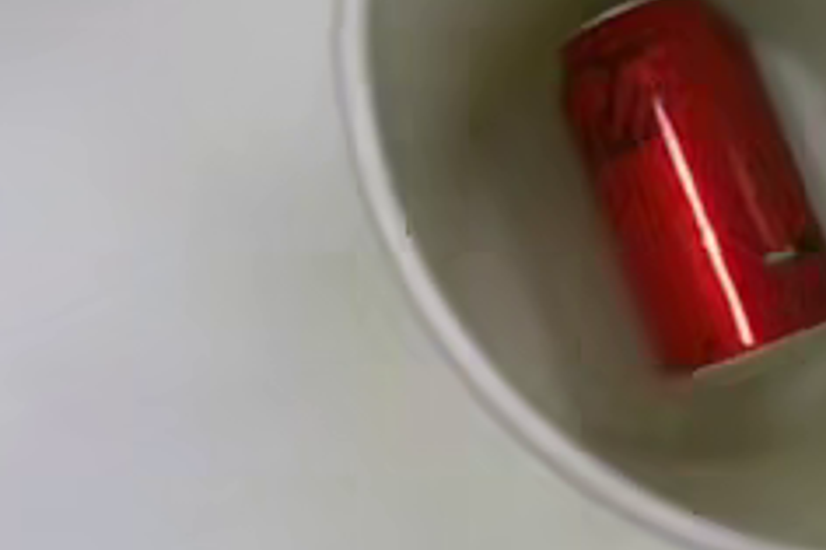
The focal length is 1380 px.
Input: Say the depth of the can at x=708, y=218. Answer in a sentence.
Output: The camera is separated from the can at x=708, y=218 by 41.3 centimetres.
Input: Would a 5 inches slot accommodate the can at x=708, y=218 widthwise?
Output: yes
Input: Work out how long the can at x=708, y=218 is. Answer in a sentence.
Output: The real-world length of the can at x=708, y=218 comes to approximately 12.2 centimetres.
